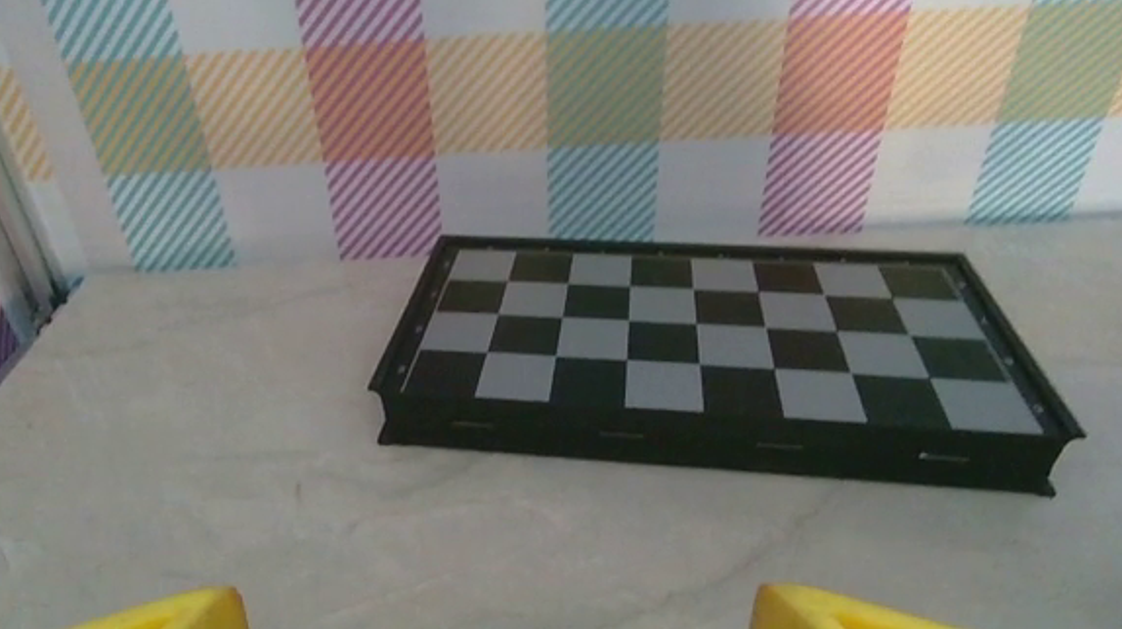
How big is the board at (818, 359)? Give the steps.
Real span ≈ 35.3 cm
Opposite edges: (400, 327), (1045, 377)
Span in the image = √((1045 - 400)² + (377 - 327)²) = 647 px
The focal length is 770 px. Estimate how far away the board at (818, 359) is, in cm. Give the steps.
Depth = focal length · real span / span in the image = 770 · 35.3 / 647 = 42.0 cm
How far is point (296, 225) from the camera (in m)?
0.63
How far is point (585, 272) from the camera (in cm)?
51.2
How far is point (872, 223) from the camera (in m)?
0.64
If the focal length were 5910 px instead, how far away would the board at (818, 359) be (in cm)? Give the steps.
Depth = focal length · real span / span in the image = 5910 · 35.3 / 647 = 322.4 cm
